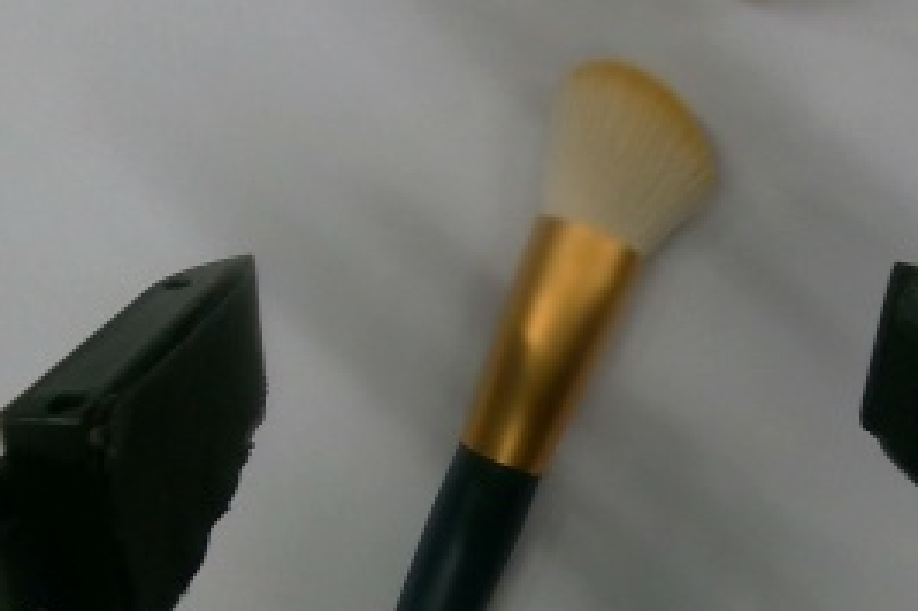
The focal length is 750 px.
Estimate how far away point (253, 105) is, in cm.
15.7
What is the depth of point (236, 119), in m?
0.157
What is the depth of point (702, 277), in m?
0.155
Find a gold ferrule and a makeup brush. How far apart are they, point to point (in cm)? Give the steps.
Gold ferrule: at (578, 264), depth ≈ 13.9 cm
Makeup brush: at (629, 177), depth ≈ 13.5 cm
Offset in the image plane ≈ 1.8 cm
Depth offset = 13.9 − 13.5 = 0.4 cm
Total distance = √(offset in the image plane² + depth offset²) = √(1.8² + 0.4²) = 1.8 cm
